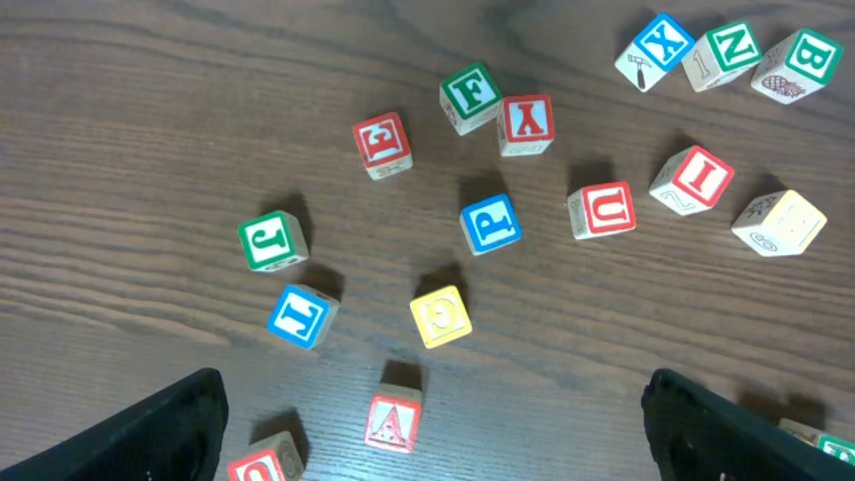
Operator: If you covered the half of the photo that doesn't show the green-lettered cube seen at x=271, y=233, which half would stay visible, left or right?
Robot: Left
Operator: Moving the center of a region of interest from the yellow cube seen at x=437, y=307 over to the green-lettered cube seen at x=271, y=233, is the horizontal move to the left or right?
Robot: Left
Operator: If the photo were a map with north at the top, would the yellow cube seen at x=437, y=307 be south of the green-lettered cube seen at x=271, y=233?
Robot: Yes
